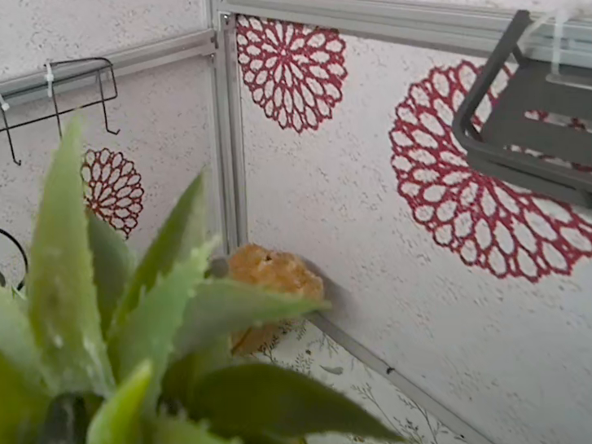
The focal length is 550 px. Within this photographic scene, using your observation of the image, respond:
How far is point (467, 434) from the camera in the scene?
74.6 centimetres

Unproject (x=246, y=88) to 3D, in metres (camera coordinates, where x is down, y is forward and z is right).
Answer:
(-0.191, 0.845, -0.075)

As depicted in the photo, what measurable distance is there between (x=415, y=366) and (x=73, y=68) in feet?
1.829

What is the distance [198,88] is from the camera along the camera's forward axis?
0.841 meters

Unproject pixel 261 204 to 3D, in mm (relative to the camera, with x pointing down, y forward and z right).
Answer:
(-28, 926, -60)

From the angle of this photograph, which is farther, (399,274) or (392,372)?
(392,372)

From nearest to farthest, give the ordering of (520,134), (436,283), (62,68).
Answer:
(520,134), (62,68), (436,283)

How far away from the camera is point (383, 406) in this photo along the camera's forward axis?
0.750 meters

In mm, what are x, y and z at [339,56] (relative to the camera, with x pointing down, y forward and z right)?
(-190, 697, 49)

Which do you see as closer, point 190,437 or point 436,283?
point 190,437

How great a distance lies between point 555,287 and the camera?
632 mm

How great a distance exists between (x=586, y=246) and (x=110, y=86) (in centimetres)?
52.8

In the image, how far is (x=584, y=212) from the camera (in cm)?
58.4

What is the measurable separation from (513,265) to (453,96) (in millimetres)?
165

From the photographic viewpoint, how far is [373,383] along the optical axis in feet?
2.561

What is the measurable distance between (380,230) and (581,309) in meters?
0.209

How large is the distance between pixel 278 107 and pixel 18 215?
40.1cm

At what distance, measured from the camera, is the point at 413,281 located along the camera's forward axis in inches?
29.59

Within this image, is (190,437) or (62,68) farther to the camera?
(62,68)

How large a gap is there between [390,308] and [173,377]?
0.705m

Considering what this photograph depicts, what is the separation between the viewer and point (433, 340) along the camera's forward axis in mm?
767

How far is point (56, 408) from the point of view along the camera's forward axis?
0.087 meters

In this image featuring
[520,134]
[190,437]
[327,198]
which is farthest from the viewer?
[327,198]
